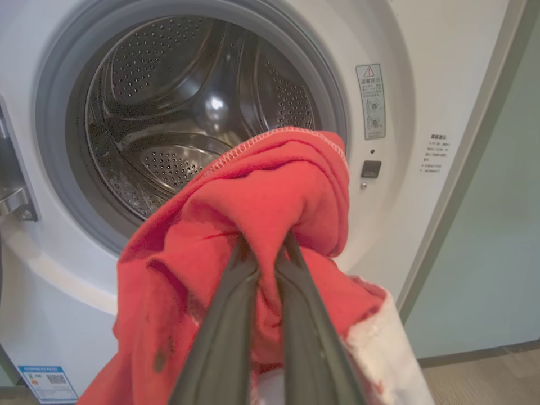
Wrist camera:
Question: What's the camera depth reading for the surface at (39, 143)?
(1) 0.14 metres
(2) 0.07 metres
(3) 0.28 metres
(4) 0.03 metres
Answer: 3

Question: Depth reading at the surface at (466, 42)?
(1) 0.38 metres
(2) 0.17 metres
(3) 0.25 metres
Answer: 3

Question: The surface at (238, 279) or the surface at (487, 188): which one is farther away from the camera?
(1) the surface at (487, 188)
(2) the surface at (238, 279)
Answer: 1

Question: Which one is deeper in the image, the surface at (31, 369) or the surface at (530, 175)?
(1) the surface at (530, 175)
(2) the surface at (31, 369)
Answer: 2

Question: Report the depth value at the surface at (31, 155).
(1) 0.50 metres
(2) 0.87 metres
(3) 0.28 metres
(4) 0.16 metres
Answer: 3

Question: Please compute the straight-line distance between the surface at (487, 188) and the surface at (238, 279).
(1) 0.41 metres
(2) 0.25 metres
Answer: 1

